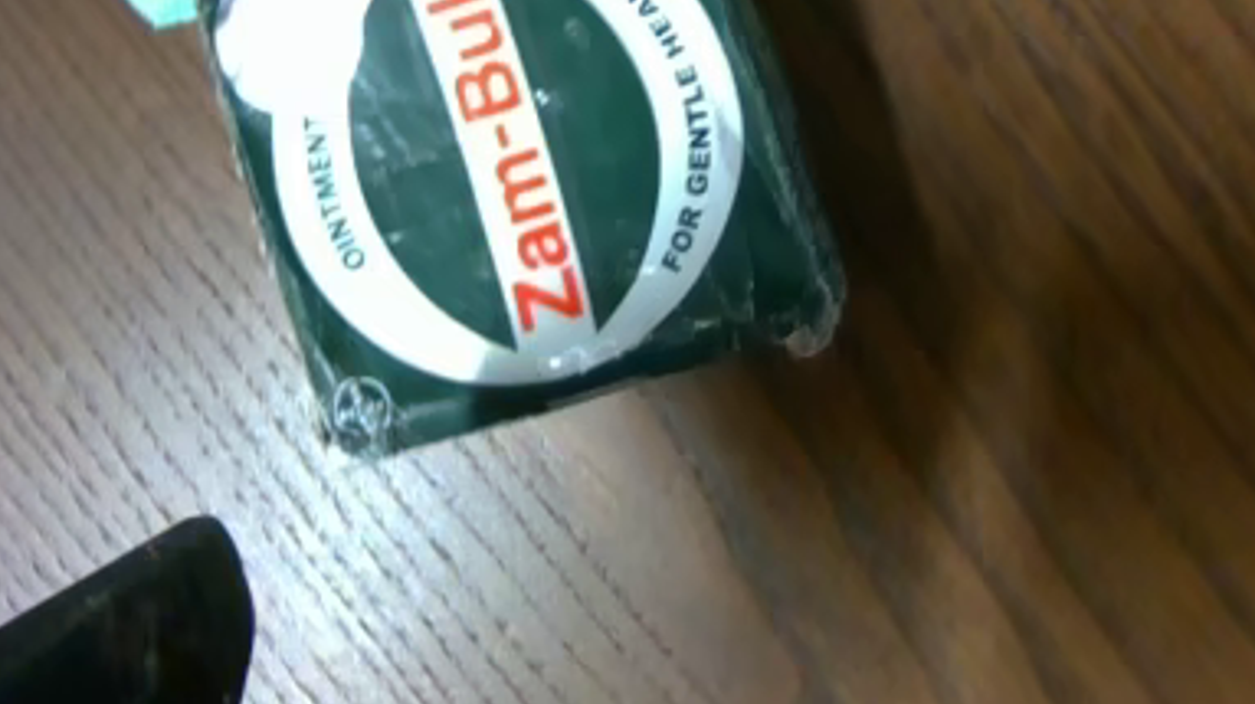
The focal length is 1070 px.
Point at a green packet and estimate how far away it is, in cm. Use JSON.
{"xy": [499, 76], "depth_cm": 12.2}
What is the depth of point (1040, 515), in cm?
14.1
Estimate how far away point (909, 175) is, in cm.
14.1
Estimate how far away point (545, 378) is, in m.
0.121
